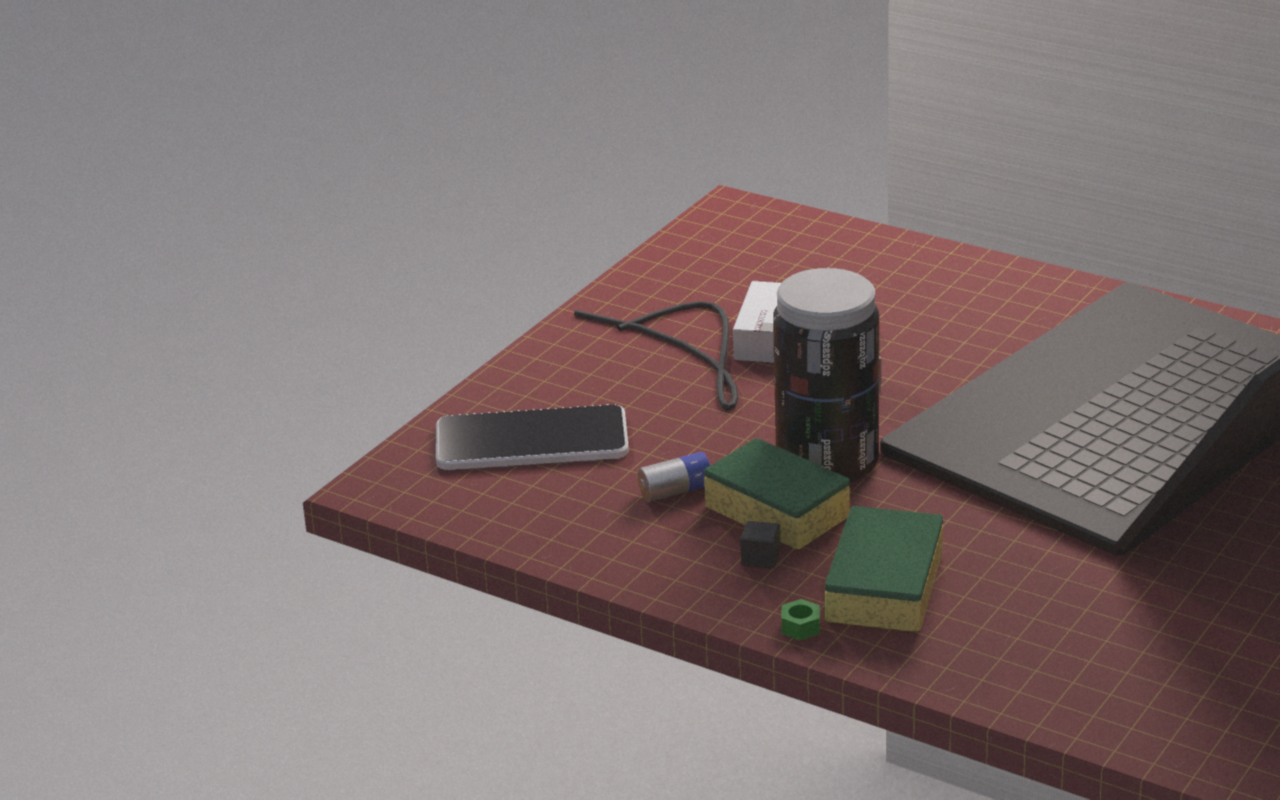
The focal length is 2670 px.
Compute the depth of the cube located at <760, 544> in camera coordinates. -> 187 cm
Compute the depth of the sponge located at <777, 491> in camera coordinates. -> 191 cm
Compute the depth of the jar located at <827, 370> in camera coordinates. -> 192 cm
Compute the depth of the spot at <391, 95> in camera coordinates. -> 483 cm
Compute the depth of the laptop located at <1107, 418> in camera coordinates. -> 201 cm
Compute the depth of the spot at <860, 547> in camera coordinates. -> 185 cm
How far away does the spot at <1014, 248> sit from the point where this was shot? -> 270 cm
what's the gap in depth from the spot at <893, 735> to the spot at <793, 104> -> 162 cm
